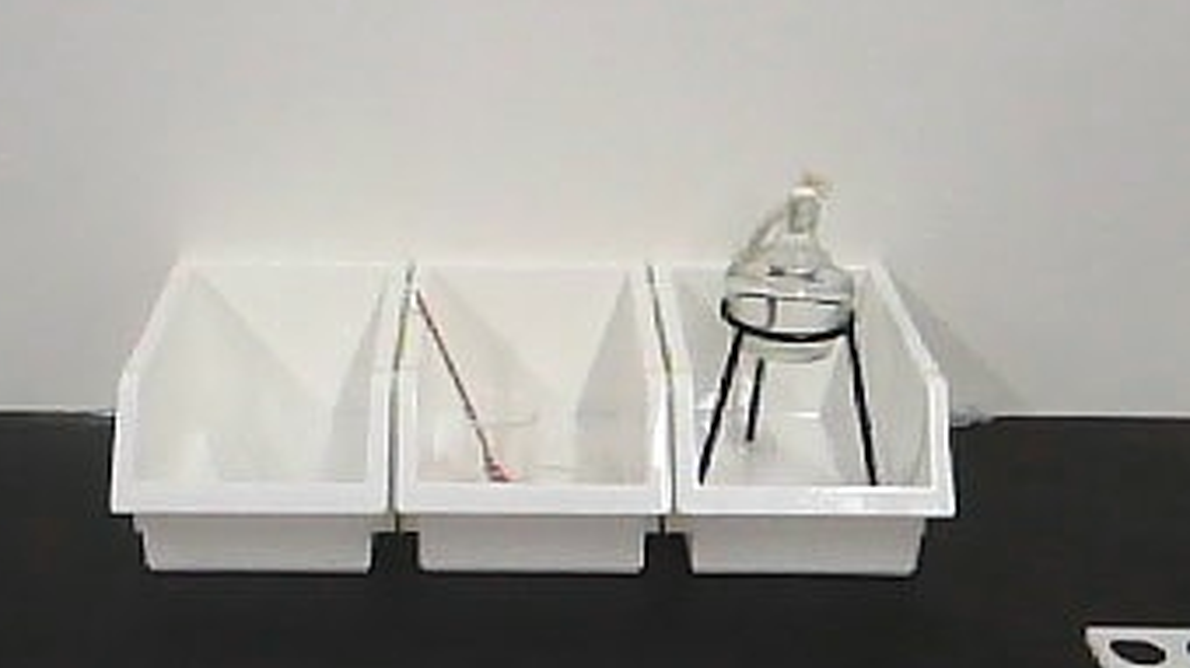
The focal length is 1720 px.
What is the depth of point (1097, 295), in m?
1.149
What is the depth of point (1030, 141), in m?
1.104
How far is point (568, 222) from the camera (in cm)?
113.0
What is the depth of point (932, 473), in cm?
96.0
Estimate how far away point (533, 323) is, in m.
1.146
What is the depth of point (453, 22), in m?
1.076
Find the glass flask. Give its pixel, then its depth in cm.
(792, 288), 101.8 cm
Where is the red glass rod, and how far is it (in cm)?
(467, 396), 114.4 cm
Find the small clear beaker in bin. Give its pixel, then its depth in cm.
(474, 442), 111.4 cm
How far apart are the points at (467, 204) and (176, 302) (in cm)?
20.0
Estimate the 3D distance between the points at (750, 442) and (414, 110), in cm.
30.8
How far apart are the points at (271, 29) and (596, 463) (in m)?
0.342
